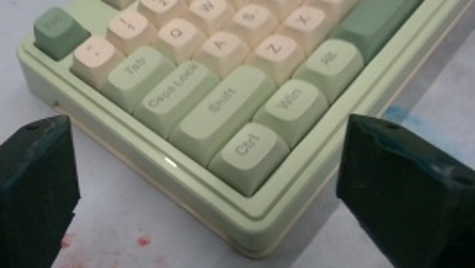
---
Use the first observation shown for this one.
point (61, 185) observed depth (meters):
0.092
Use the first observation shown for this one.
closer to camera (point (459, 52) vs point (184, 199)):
point (184, 199)
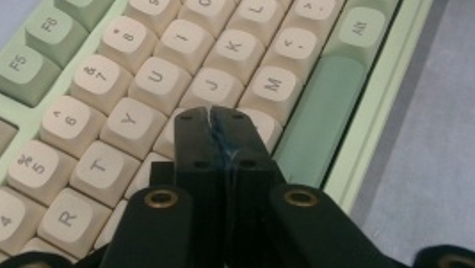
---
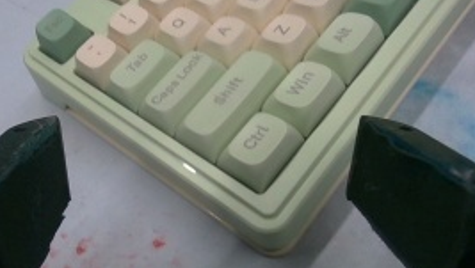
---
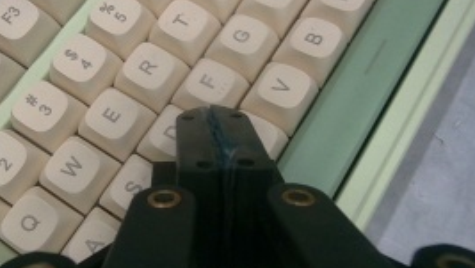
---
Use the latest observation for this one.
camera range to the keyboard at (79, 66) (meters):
0.113
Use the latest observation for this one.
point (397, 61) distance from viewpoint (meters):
0.120
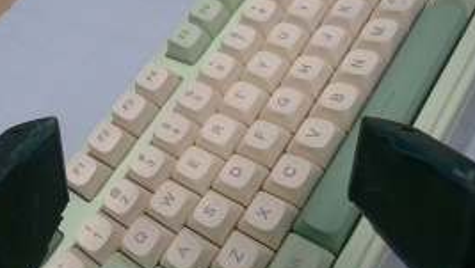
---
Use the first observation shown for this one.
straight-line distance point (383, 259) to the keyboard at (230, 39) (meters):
0.097
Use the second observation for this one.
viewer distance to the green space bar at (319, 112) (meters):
0.133
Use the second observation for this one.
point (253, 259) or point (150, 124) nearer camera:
point (253, 259)
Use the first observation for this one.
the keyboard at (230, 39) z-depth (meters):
0.155
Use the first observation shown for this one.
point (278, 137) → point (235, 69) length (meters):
0.033
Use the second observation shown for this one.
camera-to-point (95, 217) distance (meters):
0.114
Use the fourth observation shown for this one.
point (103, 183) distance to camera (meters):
0.106
